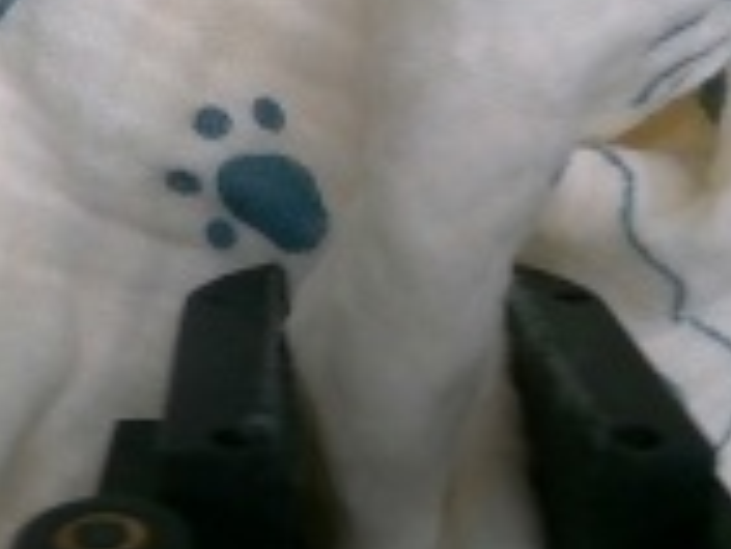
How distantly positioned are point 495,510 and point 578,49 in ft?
0.130

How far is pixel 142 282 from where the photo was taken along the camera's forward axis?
9.8 cm

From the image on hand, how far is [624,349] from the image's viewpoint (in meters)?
0.087

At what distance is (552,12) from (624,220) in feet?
0.061

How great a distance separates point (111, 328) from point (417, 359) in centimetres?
3.0

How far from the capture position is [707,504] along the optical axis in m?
0.075

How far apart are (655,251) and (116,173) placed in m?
0.046

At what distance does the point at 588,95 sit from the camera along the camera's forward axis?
9.4 cm

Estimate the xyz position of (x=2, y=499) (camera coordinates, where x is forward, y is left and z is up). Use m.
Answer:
(0.097, 0.032, -0.020)

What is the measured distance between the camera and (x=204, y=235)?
9.7 cm

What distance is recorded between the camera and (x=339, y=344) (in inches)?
3.40

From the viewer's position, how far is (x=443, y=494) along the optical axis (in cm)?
8.6

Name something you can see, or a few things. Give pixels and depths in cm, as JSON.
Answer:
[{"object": "white cloth", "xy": [44, 33], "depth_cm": 9.0}]

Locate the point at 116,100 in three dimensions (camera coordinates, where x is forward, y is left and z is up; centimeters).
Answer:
(9.2, 2.1, 1.4)

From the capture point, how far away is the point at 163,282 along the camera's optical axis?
98 millimetres
